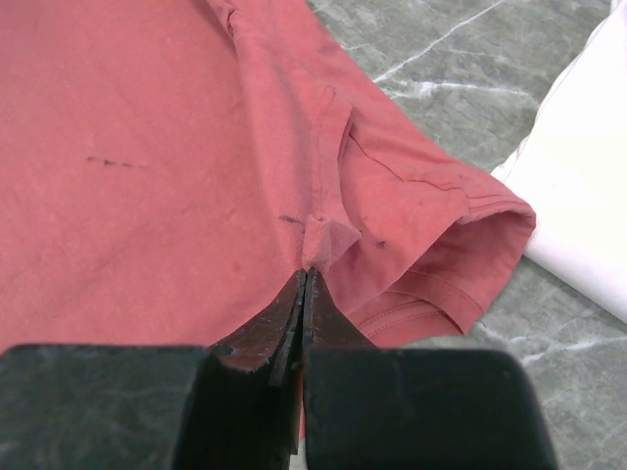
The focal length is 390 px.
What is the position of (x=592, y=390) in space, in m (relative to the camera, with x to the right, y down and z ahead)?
(0.191, 0.111, 0.268)

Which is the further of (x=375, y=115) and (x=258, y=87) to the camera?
(x=375, y=115)

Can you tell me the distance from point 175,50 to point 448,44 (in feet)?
0.72

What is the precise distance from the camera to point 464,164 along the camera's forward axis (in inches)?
10.16

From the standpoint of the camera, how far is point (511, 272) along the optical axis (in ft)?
0.92

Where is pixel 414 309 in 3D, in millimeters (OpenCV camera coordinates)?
(66, 54, 270)

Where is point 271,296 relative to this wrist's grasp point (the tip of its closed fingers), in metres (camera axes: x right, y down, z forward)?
(-0.030, 0.026, 0.125)

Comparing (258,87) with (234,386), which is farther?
(258,87)

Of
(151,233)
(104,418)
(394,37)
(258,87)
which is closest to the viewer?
(104,418)

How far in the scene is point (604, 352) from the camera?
0.27 meters

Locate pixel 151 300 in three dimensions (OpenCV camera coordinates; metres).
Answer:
(-0.122, 0.048, 0.276)

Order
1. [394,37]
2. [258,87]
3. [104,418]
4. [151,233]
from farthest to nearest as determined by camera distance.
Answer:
[394,37] → [151,233] → [258,87] → [104,418]

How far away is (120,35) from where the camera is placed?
1.011 feet

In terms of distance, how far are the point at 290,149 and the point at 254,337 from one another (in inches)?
6.36

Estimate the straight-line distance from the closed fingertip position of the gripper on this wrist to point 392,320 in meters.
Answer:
0.14

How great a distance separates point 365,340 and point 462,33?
31.1cm

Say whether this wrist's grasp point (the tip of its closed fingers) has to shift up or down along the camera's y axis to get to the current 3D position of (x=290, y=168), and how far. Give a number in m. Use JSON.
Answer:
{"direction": "up", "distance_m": 0.055}

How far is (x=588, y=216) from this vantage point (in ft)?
0.83

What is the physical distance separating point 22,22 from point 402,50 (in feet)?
1.01

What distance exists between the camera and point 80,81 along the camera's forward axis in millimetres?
302

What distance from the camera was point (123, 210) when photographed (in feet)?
0.94

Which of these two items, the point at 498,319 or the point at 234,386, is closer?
the point at 234,386

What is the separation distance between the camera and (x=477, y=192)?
0.23 meters

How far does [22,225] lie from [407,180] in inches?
11.18

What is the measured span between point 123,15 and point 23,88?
9.9 cm

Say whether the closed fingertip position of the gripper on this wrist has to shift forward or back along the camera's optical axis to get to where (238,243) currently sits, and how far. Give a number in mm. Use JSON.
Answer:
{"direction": "forward", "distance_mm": 132}

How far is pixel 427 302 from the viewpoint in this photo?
0.27 m
